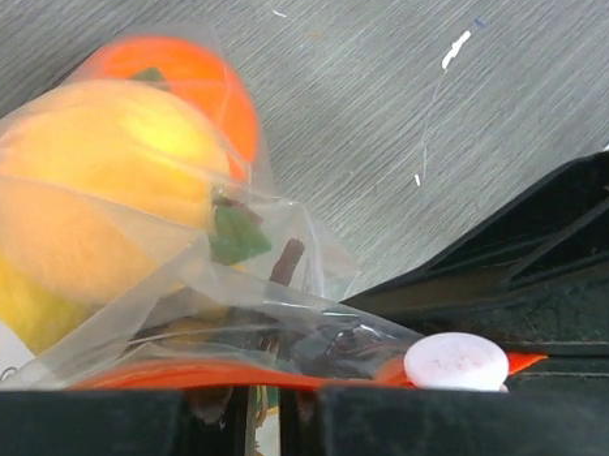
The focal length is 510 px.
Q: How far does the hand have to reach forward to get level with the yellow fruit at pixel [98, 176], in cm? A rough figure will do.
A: 4 cm
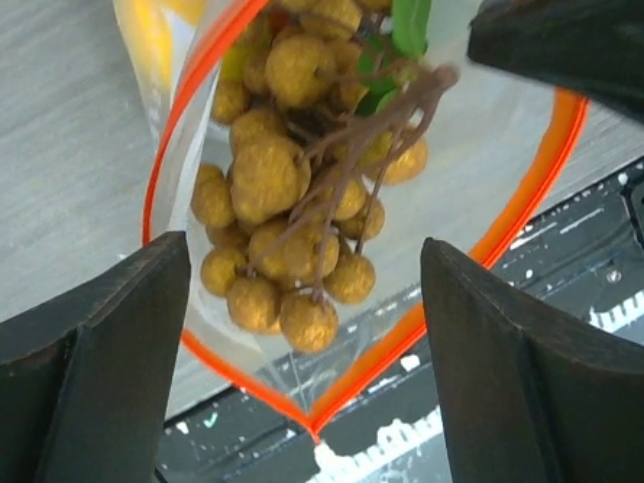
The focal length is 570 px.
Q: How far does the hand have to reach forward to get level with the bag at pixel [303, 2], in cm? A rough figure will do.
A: 10 cm
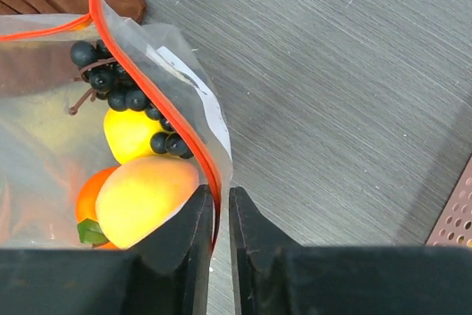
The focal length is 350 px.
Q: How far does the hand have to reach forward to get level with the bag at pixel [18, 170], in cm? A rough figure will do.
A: 15 cm
